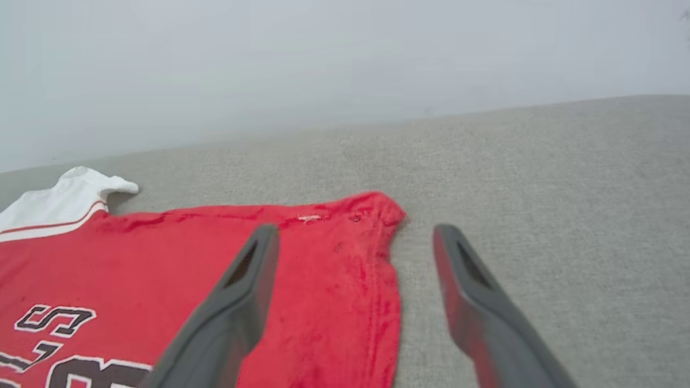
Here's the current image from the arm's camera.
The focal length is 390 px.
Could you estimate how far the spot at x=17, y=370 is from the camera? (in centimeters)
25.3 cm
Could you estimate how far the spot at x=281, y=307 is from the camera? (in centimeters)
25.0 cm
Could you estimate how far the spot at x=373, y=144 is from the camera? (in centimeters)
40.6 cm
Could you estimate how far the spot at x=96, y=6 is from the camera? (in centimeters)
58.4 cm
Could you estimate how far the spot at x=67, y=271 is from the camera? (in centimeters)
32.3 cm
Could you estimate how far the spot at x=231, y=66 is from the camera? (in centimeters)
61.7 cm
